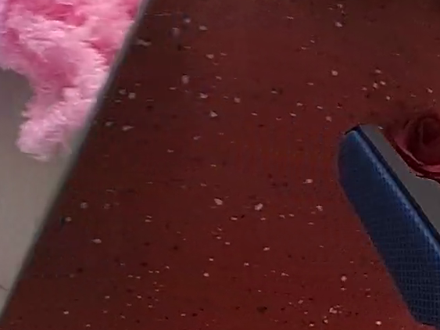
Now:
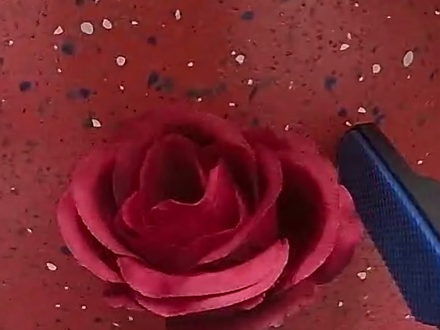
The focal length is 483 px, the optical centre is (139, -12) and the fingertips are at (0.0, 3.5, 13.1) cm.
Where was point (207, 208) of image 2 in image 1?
out of view
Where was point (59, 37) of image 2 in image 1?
[366, 90]
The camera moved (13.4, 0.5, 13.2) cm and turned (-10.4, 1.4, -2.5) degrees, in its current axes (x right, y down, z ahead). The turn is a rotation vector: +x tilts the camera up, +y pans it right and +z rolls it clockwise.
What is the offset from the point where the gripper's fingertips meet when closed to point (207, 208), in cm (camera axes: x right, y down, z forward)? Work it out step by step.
Same point in image 1: out of view, so can't triangulate
Estimated depth ~ 8.6 cm
Right of the camera ~ 1.3 cm
Down from the camera ~ 4.3 cm
From the fingertips = (right, down, depth) - fingertips = (1.3, 4.3, 8.6) - (0.0, 3.5, 13.1) = (1.3, 0.8, -4.5) cm
Between the fingers? maybe
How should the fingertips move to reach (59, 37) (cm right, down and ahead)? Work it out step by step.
Same point in image 1: (366, 90)
Lens distortion: too large to triangulate
Estimated depth ~ 11.4 cm
Right of the camera = (x - centre x) * depth / focal length = (59 - 139) * 11.4 / 483 = -1.9 cm
Down from the camera = (y - centre y) * depth / focal length = (37 - (-12)) * 11.4 / 483 = 1.2 cm
From the fingertips = (right, down, depth) - fingertips = (-1.9, 1.2, 11.4) - (0.0, 3.5, 13.1) = (-1.9, -2.3, -1.7) cm
Between the fingers? no
